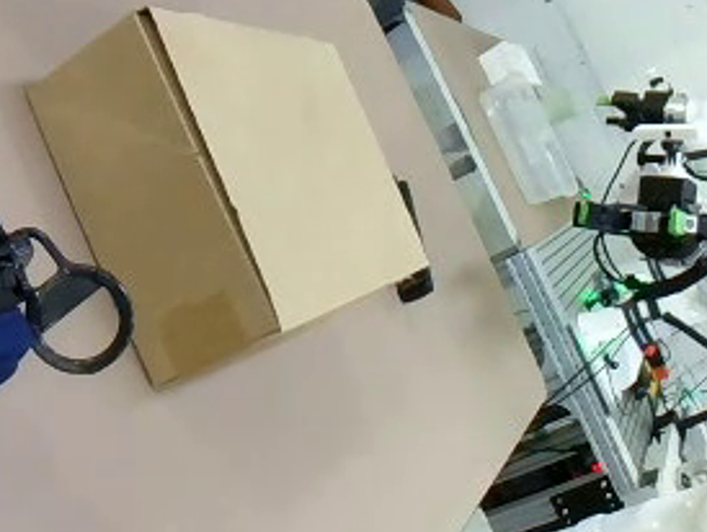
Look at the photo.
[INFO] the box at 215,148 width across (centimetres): 18
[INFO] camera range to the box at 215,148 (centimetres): 46
